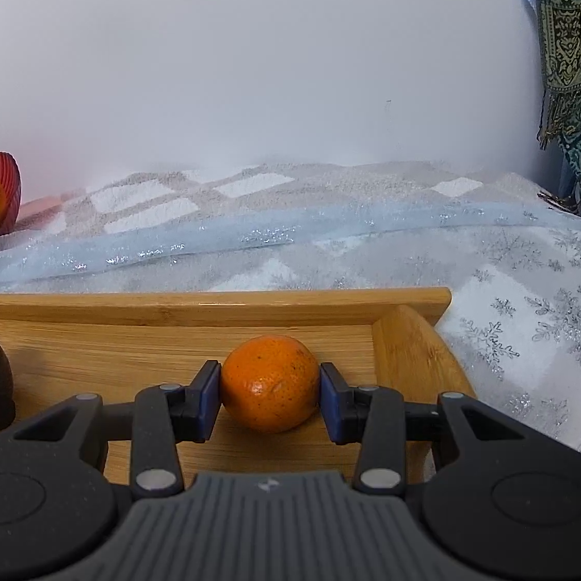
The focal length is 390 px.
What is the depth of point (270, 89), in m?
0.47
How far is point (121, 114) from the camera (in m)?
0.49
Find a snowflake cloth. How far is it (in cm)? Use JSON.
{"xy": [559, 319], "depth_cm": 20.2}
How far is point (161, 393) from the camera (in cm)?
9.4
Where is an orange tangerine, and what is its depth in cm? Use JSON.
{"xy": [270, 384], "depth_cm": 12.7}
